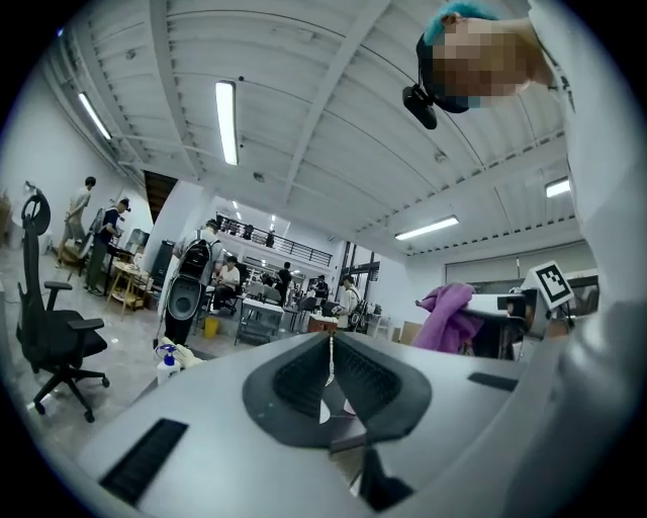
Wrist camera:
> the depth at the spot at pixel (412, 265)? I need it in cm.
roughly 405.6 centimetres
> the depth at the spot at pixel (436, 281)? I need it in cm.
roughly 335.9 centimetres
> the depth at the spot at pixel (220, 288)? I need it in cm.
roughly 255.7 centimetres
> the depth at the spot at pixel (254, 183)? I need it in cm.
roughly 261.1 centimetres
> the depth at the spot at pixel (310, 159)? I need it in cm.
roughly 188.9 centimetres
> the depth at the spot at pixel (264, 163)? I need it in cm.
roughly 208.1 centimetres
